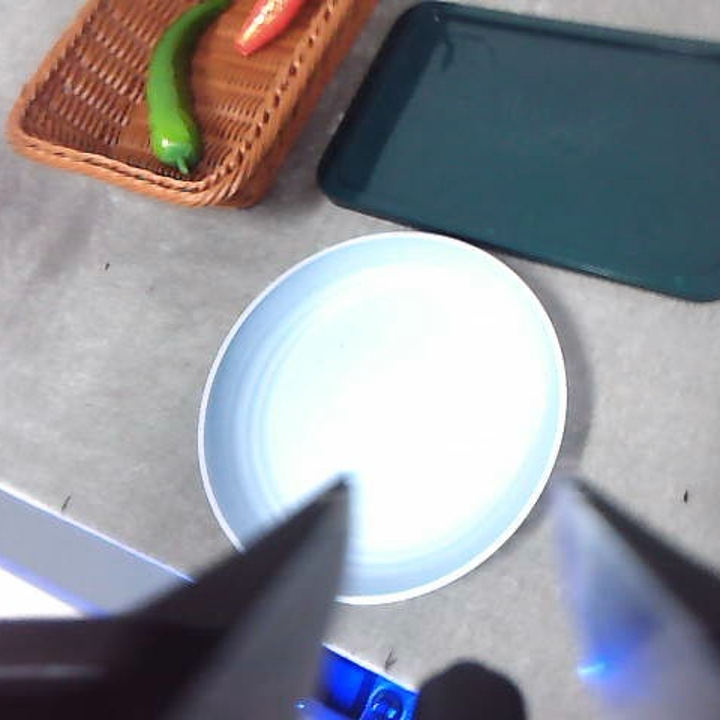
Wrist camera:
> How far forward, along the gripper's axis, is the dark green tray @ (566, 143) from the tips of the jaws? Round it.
32 cm.
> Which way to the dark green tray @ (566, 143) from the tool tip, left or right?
Right.
